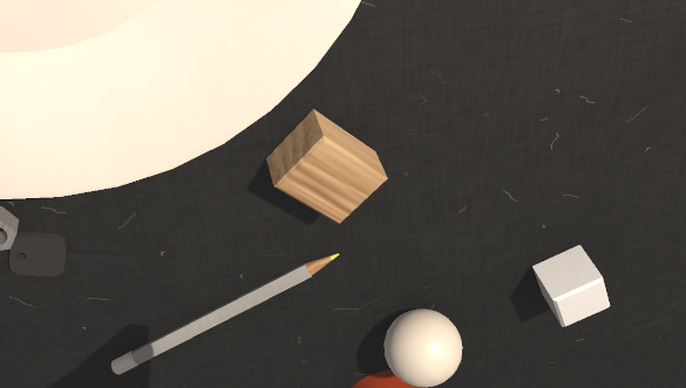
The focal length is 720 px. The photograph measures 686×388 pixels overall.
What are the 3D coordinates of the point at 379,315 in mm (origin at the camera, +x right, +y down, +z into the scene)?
(19, 64, 380)

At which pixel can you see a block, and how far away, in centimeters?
[325,168], 28.1 centimeters

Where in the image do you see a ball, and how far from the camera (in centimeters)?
[422,347], 35.3 centimeters

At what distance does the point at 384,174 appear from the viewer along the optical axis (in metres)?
0.294

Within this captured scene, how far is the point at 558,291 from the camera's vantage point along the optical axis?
0.364 m

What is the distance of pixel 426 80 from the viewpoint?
29.2 cm

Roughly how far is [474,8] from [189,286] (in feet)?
0.574

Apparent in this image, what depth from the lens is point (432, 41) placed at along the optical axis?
0.281 metres

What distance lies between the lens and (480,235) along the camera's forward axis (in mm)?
358

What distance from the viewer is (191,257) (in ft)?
1.057

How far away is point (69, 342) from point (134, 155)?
12.7 cm

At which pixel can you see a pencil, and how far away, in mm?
(219, 314), 341 mm

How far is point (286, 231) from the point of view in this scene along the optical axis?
326mm

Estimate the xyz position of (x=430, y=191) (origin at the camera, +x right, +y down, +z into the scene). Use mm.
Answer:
(40, -1, 331)

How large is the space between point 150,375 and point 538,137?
0.225m

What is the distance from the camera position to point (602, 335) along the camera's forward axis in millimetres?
440
